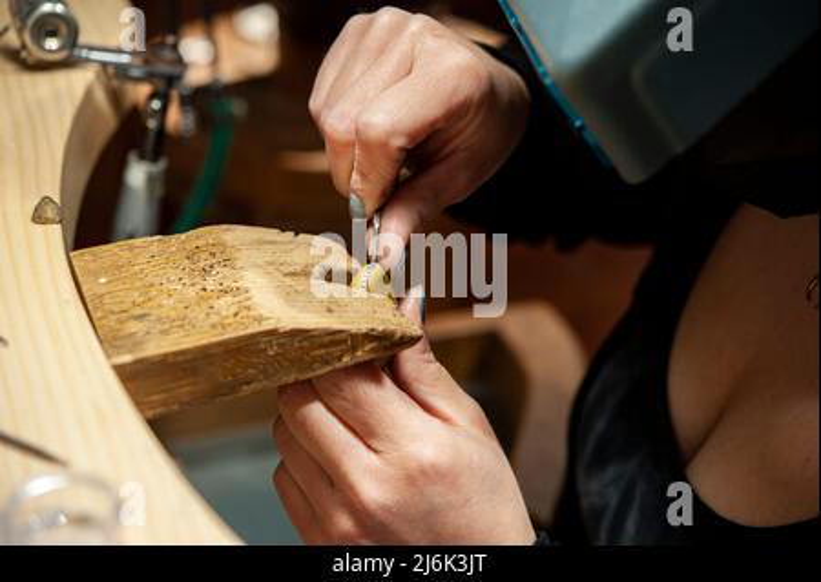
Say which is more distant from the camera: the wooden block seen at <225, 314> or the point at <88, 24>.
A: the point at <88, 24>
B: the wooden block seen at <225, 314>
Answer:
A
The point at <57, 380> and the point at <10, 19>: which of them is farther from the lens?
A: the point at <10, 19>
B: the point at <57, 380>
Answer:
A
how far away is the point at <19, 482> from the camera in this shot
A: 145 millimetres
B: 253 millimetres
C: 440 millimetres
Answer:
C
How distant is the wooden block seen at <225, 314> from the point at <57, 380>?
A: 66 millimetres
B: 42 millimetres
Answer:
A
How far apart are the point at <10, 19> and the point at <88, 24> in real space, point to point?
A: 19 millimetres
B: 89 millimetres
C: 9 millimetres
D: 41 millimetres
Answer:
D
